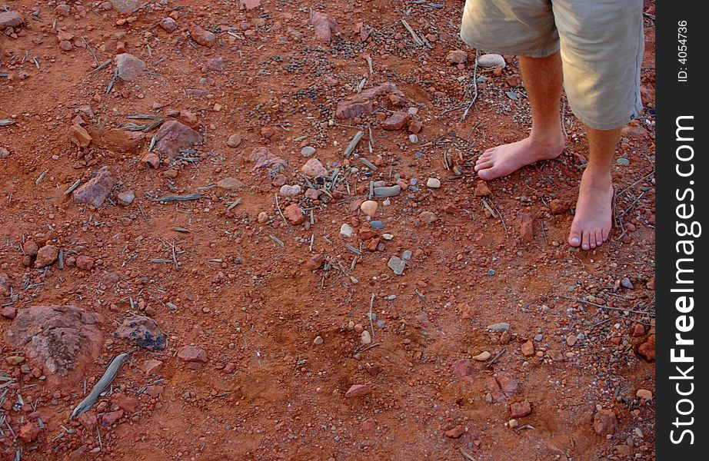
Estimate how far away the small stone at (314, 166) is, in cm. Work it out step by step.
Edges: (300, 170), (327, 170)
True size ≈ 9.7 cm
Size in pixels = 327 − 300 = 27 px
Focal length ≈ 700 px
Depth = focal length × true size ÷ size in pixels = 700 × 9.7 ÷ 27 = 251.5 cm
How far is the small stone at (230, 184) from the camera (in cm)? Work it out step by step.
Edges: (218, 182), (243, 186)
True size ≈ 9.3 cm
Size in pixels = √((243 − 218)² + (186 − 182)²) = 25 px
Depth = focal length × true size ÷ size in pixels = 700 × 9.3 ÷ 25 = 260.4 cm
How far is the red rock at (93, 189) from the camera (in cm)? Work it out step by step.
Edges: (75, 202), (111, 172)
True size ≈ 16.6 cm
Size in pixels = √((111 − 75)² + (202 − 172)²) = 47 px
Depth = focal length × true size ÷ size in pixels = 700 × 16.6 ÷ 47 = 247.2 cm
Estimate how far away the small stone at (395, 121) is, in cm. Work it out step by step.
Edges: (385, 129), (407, 113)
True size ≈ 10.6 cm
Size in pixels = √((407 − 385)² + (129 − 113)²) = 27 px
Depth = focal length × true size ÷ size in pixels = 700 × 10.6 ÷ 27 = 274.8 cm
